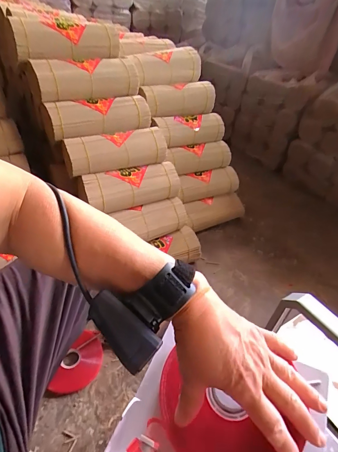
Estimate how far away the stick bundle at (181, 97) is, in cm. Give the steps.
Edges: (140, 95), (214, 88)
Actual size ≈ 28.9 cm
Apparent size = √((214 - 140)² + (95 - 88)²) = 74 px
Focal length ≈ 280 px
Depth = focal length × actual size / apparent size = 280 × 28.9 / 74 = 109.4 cm
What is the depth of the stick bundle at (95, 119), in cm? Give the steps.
Edges: (43, 124), (149, 109)
Actual size ≈ 33.6 cm
Apparent size = √((149 - 43)² + (124 - 109)²) = 107 px
Depth = focal length × actual size / apparent size = 280 × 33.6 / 107 = 87.9 cm
